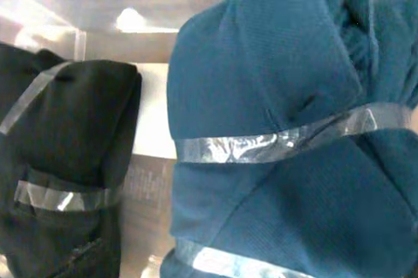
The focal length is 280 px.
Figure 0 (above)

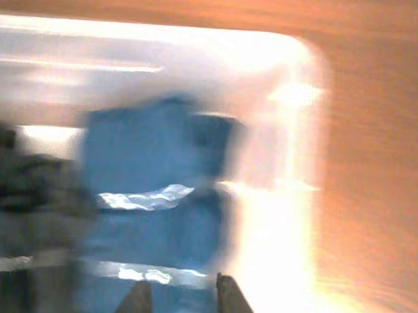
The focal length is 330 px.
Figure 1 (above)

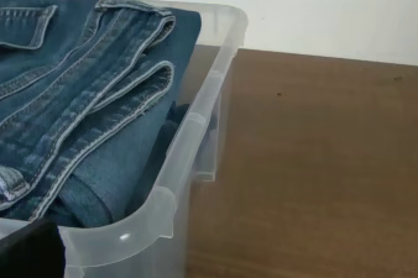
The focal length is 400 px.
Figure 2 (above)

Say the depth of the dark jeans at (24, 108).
9.3 inches or so.
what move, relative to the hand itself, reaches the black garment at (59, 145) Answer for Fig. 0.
Estimate: 4.6 inches left, 0.1 inches up and 3.5 inches forward.
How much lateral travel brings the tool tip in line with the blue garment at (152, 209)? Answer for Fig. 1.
Should be 0.6 inches left.
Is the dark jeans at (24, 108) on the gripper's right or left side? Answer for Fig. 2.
That's left.
